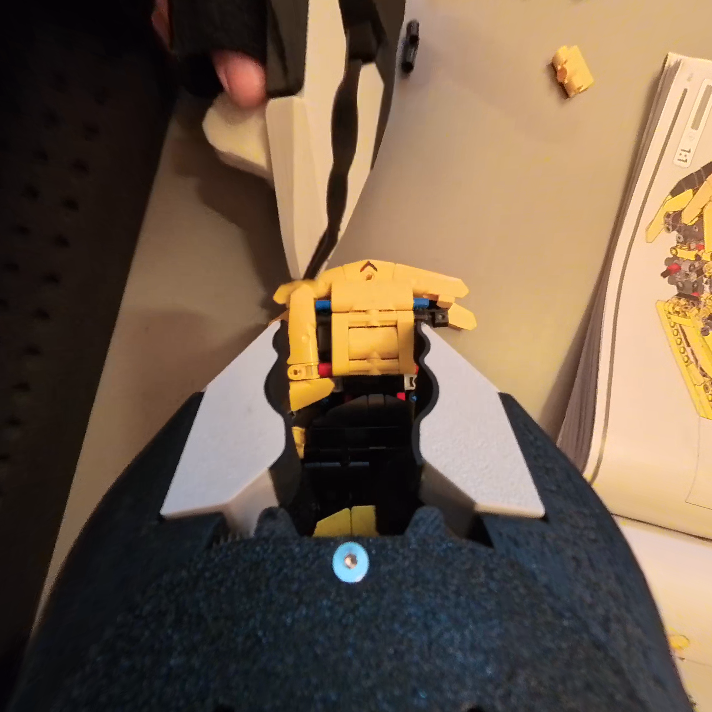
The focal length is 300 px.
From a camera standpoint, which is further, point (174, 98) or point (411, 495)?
point (174, 98)

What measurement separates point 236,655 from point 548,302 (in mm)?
207

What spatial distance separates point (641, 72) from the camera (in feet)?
0.576

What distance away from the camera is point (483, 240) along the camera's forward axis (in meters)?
0.182

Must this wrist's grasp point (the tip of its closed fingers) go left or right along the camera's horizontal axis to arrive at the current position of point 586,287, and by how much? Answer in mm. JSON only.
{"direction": "right", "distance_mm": 140}

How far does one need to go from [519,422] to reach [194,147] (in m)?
0.231

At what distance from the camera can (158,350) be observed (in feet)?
0.622

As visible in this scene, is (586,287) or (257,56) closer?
(257,56)

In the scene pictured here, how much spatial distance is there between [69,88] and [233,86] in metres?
0.142

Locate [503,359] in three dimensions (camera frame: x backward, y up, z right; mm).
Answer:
(-183, -2, 90)

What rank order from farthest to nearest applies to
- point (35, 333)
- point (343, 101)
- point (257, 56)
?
point (35, 333) → point (343, 101) → point (257, 56)

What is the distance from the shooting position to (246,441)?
75mm

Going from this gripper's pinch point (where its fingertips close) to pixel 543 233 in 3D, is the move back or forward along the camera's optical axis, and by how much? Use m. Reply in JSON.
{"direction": "forward", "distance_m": 0.028}

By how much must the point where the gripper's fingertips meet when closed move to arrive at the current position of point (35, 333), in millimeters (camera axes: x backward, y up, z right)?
(-19, -2, -183)

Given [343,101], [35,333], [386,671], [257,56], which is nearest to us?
[386,671]

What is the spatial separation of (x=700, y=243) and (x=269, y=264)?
0.834 ft

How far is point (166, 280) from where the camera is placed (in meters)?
0.188

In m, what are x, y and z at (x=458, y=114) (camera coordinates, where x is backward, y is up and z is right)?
(-0.180, 0.146, 0.062)

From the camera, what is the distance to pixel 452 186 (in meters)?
0.182

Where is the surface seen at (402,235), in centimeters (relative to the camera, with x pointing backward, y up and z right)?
(-18.3, 7.4, 2.8)

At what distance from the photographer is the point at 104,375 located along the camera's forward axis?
0.627 feet

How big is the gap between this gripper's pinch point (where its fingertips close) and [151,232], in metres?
0.147

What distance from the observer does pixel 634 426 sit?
15.8 centimetres

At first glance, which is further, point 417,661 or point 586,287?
point 586,287

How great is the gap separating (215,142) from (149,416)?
0.161 m

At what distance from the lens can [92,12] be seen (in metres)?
0.165

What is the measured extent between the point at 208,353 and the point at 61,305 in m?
0.083
